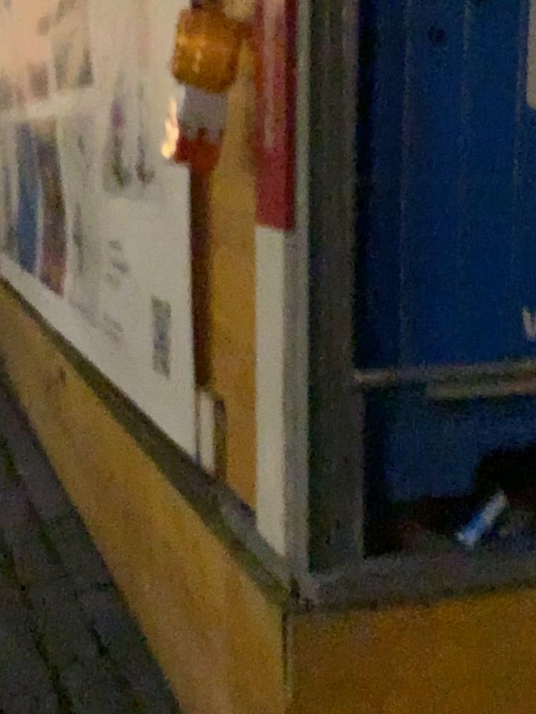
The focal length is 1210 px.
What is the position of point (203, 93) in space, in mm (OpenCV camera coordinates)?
(-106, -432, 1957)

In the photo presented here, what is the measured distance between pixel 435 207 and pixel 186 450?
74 centimetres

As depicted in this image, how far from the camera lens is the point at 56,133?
3.84 m

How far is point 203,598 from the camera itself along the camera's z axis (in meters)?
2.20

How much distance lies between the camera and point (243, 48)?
187cm

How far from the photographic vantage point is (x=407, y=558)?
6.24 ft

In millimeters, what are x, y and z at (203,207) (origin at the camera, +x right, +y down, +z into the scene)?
(-119, -277, 2222)

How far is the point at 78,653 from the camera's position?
2776 millimetres

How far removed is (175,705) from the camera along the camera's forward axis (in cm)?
251

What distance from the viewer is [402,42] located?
180cm

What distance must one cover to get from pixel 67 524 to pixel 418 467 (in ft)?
5.97

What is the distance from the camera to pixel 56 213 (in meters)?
3.89

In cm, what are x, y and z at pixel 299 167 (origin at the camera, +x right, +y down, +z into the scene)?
(5, -27, 173)

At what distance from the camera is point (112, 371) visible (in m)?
3.03
